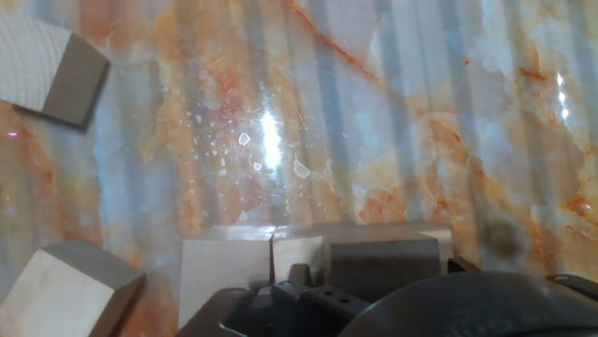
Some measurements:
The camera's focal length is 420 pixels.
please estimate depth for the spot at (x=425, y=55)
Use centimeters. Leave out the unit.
29.3
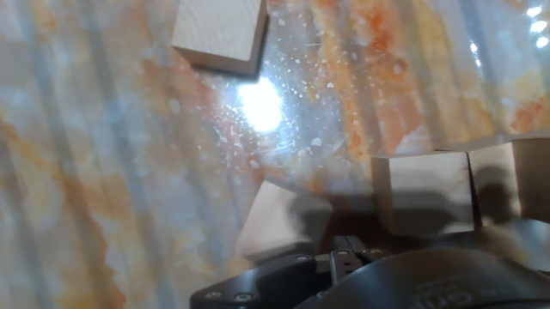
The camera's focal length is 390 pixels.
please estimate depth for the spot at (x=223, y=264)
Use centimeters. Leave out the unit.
29.1
